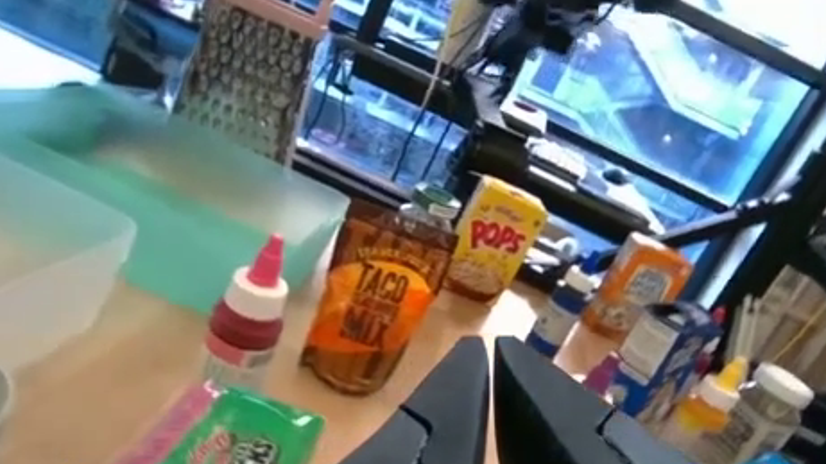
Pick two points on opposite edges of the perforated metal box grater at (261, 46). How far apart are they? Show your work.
Actual size: about 11.1 cm
Edges: (201, 29), (312, 62)
Size in the image = sqrt((312 - 201)^2 + (62 - 29)^2) = 116 px
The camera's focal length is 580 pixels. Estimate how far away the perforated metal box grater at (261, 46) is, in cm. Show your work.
Depth = focal length * actual size / size in the image = 580 * 11.1 / 116 = 55.5 cm
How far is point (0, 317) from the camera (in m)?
0.252
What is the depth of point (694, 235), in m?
0.727
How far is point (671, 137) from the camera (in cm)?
334.0
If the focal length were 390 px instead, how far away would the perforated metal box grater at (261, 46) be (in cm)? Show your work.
Depth = focal length * actual size / size in the image = 390 * 11.1 / 116 = 37.3 cm
